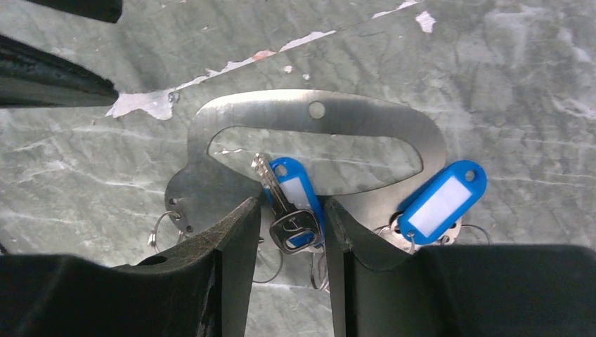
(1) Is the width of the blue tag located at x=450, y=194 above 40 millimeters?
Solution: No
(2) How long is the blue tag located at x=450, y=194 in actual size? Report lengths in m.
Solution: 0.049 meters
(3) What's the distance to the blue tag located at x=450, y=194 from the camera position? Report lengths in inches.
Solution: 5.7 inches
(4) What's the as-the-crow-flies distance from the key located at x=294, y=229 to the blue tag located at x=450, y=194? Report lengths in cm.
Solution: 7.7 centimeters
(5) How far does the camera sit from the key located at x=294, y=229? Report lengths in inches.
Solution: 6.1 inches
